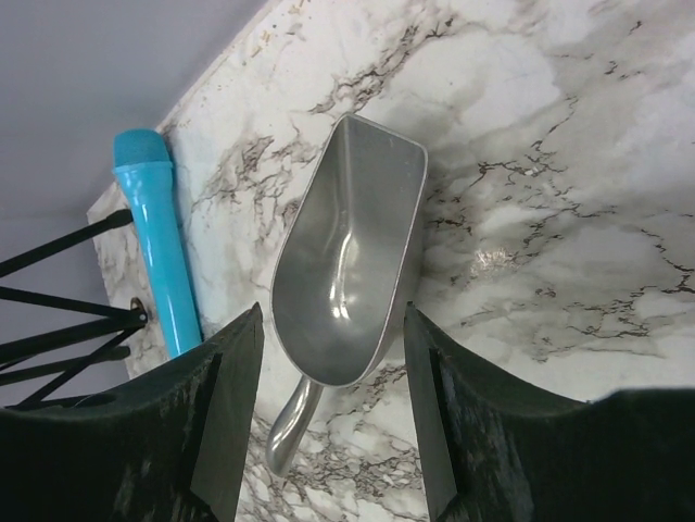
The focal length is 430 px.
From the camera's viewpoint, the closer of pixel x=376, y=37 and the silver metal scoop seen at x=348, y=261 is pixel x=376, y=37.
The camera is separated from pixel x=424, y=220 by 8.5 inches.
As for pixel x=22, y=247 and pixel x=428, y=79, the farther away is pixel x=22, y=247.
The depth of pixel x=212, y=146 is 13.4 inches.
